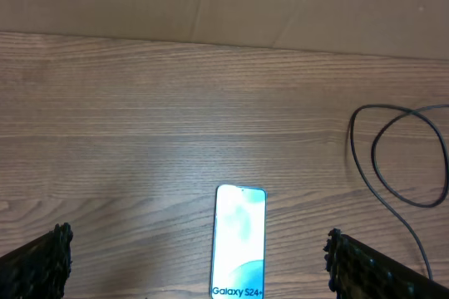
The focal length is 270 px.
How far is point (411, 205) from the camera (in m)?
0.459
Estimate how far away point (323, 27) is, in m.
0.445
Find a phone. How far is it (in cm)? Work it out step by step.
Position in the image: (237, 279)
Edges: (214, 241), (265, 242)
Size in the image = √((265 - 214)² + (242 - 241)²) = 51 px
Real size ≈ 7.5 cm
Distance = focal length × real size / size in the image = 270 × 7.5 / 51 = 39.7 cm
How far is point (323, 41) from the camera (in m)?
0.481
